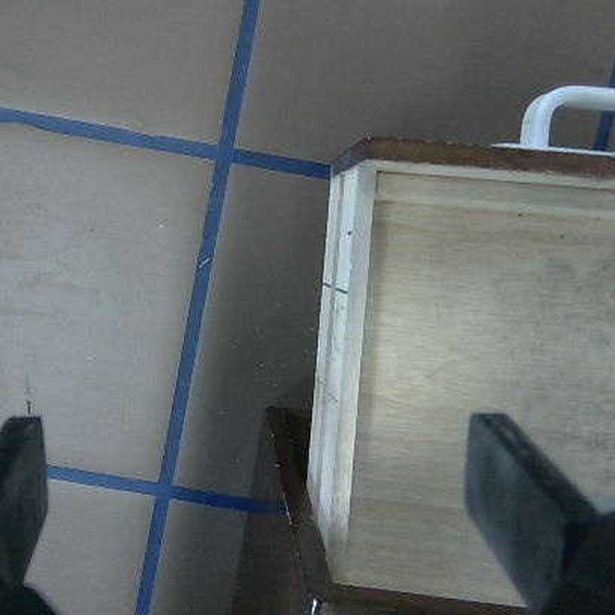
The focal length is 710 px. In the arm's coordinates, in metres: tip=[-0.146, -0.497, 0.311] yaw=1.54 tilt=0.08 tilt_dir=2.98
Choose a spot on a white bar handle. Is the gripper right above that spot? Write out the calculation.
White bar handle: pixel (576, 95)
Where the gripper would land: (229, 249)
Error right in the image ~ 0.175 m
Error up in the image ~ 0.087 m
Image right, in the arm's axes = (cos(yaw), sin(yaw)) = (cos(1.54), sin(1.54)) = (0.031, 1.000)
Image up, in the arm's axes = (-sin(yaw), cos(yaw)) = (-1.000, 0.031)
Move = error right * image right + error up * image up = 0.175 * (0.031, 1.000) + 0.087 * (-1.000, 0.031) = (-0.082, 0.178) m
Goal = tip + move = (-0.146, -0.497) + (-0.082, 0.178) = (-0.228, -0.319) m
Length of the move = sqrt((-0.082)**2 + 0.178**2) = 0.196 m
Lined up (within 0.02 m)? 0.196 >= 0.02, so no
